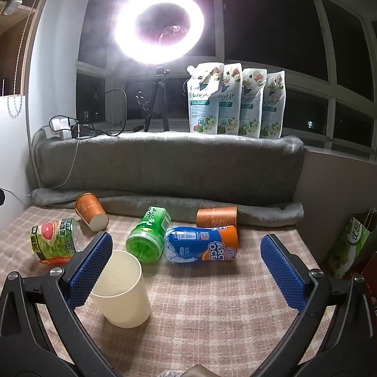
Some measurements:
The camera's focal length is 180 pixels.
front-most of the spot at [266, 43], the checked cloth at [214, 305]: the checked cloth at [214, 305]
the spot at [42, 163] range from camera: 17.8 inches
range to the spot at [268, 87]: 17.2 inches
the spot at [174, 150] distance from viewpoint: 16.1 inches
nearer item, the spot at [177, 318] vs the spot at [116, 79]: the spot at [177, 318]
